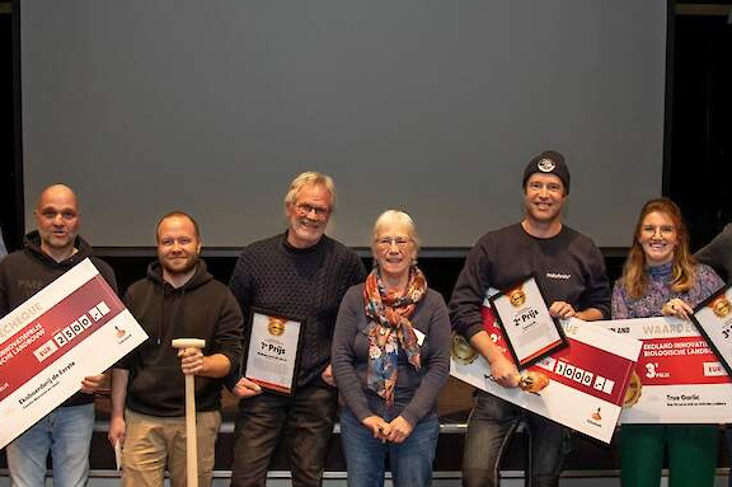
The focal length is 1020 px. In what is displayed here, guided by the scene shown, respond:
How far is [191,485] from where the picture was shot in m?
3.13

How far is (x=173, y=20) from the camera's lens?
21.2ft

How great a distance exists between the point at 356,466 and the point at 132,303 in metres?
0.90

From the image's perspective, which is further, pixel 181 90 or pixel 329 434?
pixel 181 90

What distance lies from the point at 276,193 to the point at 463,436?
313 cm

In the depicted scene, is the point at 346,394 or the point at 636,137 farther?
the point at 636,137

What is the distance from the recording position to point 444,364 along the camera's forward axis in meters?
3.25

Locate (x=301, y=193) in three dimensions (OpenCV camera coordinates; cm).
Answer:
(-20, -16, 323)

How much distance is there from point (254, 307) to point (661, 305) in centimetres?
131

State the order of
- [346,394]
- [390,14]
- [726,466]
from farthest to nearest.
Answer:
[390,14] → [726,466] → [346,394]

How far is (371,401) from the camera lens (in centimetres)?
326

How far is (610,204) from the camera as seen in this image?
666 cm

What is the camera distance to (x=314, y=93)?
257 inches

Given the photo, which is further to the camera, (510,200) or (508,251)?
(510,200)

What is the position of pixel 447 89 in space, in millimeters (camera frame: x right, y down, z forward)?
(514, -968, 6533)

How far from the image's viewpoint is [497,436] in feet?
11.1

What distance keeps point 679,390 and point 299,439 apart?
48.6 inches

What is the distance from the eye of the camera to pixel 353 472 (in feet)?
10.9

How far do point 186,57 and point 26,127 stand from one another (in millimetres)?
1140

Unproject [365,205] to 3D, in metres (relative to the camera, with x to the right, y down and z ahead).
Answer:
(-0.01, -0.24, 6.61)

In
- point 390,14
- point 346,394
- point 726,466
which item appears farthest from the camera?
point 390,14

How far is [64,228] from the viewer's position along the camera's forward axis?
3.20 metres

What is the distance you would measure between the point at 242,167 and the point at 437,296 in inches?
139
